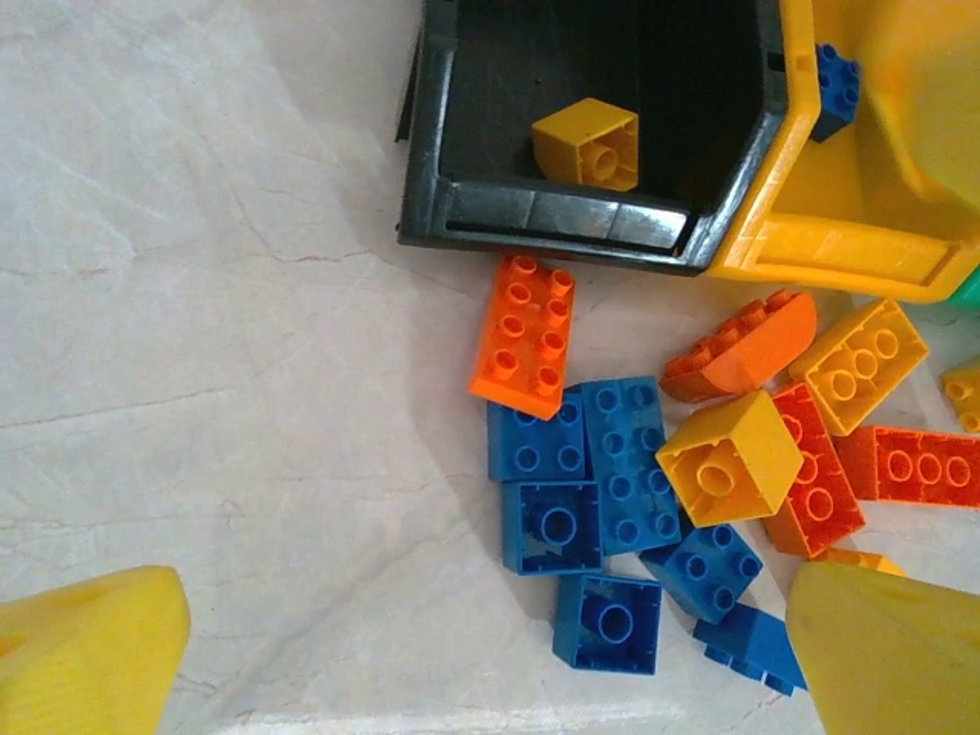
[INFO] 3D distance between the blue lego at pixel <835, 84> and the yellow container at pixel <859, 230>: 90 mm
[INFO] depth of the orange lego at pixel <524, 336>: 217 mm
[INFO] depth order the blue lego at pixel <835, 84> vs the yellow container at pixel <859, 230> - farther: the blue lego
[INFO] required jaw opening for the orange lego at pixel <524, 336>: 32 mm
